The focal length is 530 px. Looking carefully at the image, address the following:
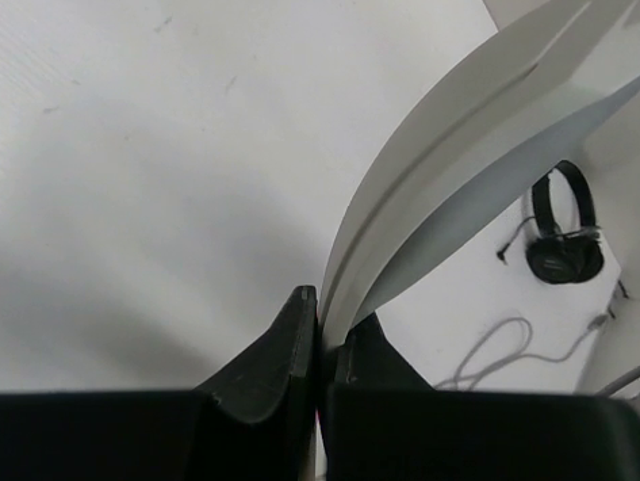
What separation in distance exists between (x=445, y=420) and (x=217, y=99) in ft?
1.37

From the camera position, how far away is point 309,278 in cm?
49.3

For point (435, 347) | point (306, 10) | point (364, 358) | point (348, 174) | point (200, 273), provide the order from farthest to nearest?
point (435, 347) → point (348, 174) → point (306, 10) → point (200, 273) → point (364, 358)

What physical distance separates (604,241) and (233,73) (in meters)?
0.70

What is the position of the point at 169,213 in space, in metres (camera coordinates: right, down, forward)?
(-0.112, -0.020, 0.409)

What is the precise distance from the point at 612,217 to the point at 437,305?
0.40 metres

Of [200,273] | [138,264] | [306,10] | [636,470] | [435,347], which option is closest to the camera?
[636,470]

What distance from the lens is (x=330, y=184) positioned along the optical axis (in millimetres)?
499

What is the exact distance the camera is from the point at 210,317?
1.428 feet

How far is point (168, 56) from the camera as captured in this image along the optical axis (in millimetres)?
399

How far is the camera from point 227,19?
0.42 meters

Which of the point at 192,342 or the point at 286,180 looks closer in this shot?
the point at 192,342

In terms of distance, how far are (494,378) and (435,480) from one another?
717 millimetres

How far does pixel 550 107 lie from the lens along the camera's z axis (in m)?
0.07

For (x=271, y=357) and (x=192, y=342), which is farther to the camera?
(x=192, y=342)

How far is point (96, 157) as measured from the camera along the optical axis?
0.38 m

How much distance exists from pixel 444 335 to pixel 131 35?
44.7 cm

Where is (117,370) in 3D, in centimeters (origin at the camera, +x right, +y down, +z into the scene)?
(-14.7, 9.4, 39.4)

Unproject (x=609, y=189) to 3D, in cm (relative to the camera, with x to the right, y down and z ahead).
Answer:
(42.7, -7.6, 75.4)

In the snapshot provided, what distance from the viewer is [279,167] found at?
465 millimetres

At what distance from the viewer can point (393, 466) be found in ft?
0.10
